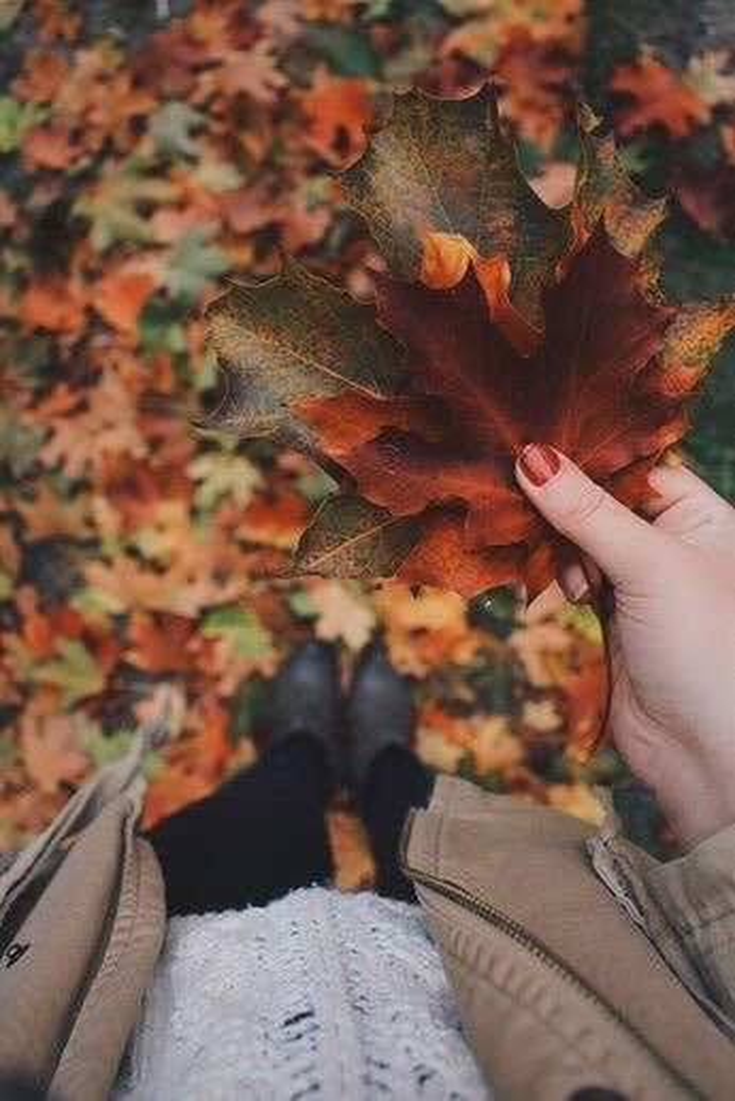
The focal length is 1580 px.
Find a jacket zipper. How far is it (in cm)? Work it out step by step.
Position in the image: (537, 952)
Opposite edges: (401, 842), (704, 1095)
Size in pixels = sqrt((704 - 401)^2 + (1095 - 842)^2) = 395 px
Real size ≈ 28.0 cm
Distance from the camera = focal length * real size / size in pixels = 1580 * 28.0 / 395 = 112.0 cm
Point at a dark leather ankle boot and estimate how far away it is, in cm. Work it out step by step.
Position in the image: (376, 712)
Opposite edges: (358, 791), (382, 646)
Size in pixels = sqrt((382 - 358)^2 + (791 - 646)^2) = 147 px
Real size ≈ 18.9 cm
Distance from the camera = focal length * real size / size in pixels = 1580 * 18.9 / 147 = 203.1 cm
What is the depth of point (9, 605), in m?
2.094
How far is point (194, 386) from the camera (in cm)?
206.2
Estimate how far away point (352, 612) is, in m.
2.025
